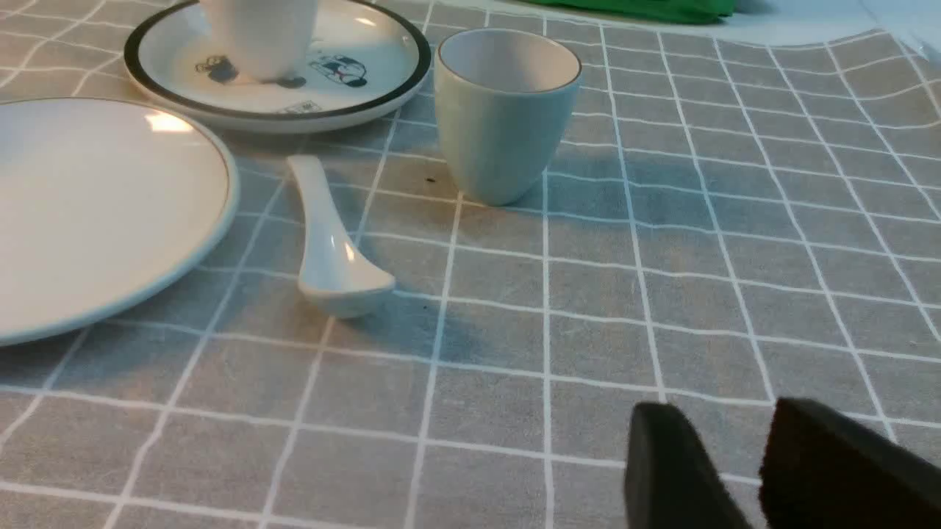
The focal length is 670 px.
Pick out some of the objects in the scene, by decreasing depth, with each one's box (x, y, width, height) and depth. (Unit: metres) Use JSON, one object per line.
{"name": "white plate", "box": [124, 0, 307, 133], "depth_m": 0.467}
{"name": "white plate", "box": [0, 98, 239, 247], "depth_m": 0.324}
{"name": "white cup", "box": [434, 29, 148, 176], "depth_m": 0.311}
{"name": "white ceramic spoon", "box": [287, 155, 109, 163], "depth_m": 0.301}

